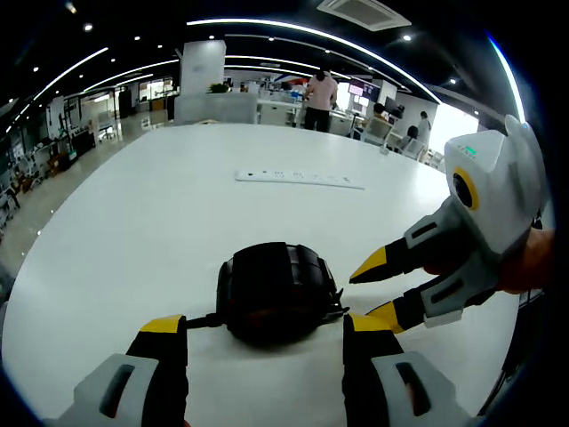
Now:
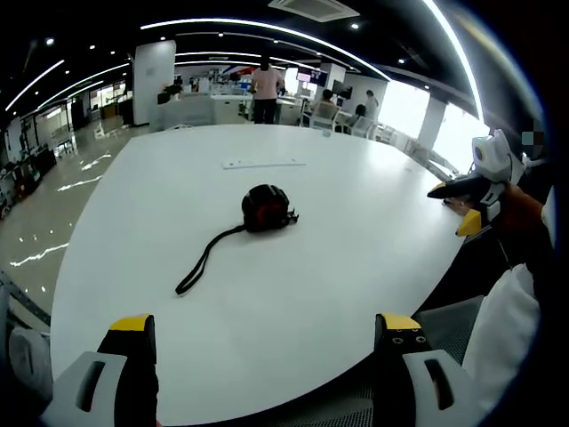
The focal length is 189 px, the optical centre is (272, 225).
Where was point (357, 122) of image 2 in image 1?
[409, 145]
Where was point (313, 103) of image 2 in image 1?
[365, 119]
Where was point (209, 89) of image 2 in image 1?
[258, 93]
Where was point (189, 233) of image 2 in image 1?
[131, 301]
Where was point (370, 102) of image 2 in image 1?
[422, 124]
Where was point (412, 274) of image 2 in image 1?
out of view
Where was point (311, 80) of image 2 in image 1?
[363, 94]
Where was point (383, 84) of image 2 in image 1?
[433, 107]
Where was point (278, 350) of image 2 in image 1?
out of view
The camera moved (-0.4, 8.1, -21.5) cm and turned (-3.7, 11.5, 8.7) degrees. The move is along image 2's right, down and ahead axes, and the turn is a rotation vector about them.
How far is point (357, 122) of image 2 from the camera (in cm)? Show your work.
In image 1: (409, 145)
Lens distortion: too large to triangulate
Depth ≈ 310.7 cm
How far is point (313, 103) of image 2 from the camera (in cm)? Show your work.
In image 1: (365, 119)
Lens distortion: too large to triangulate
Depth ≈ 297.8 cm
